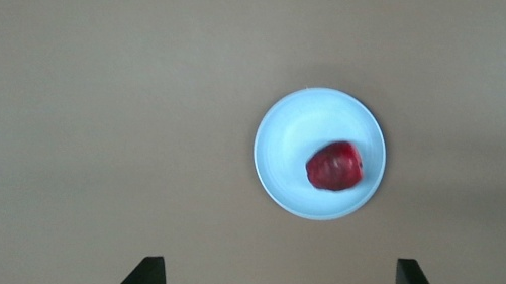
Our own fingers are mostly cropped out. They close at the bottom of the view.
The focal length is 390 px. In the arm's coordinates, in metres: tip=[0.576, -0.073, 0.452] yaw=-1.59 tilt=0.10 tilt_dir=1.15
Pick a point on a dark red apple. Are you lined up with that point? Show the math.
Dark red apple: pixel (334, 169)
Going straight down, the gripper lands at: (325, 163)
Error right in the picture ~ 0.014 m
Error up in the picture ~ -0.008 m
Picture right, in the arm's axes = (cos(yaw), sin(yaw)) = (cos(-1.59), sin(-1.59)) = (-0.019, -1.000)
Picture up, in the arm's axes = (-sin(yaw), cos(yaw)) = (1.000, -0.019)
Move = error right * picture right + error up * picture up = 0.014 * (-0.019, -1.000) + (-0.008) * (1.000, -0.019) = (-0.008, -0.014) m
Goal = tip + move = (0.576, -0.073) + (-0.008, -0.014) = (0.568, -0.087) m
Length of the move = sqrt((-0.008)**2 + (-0.014)**2) = 0.016 m
Lined up (within 0.02 m)? 0.016 < 0.02, so yes
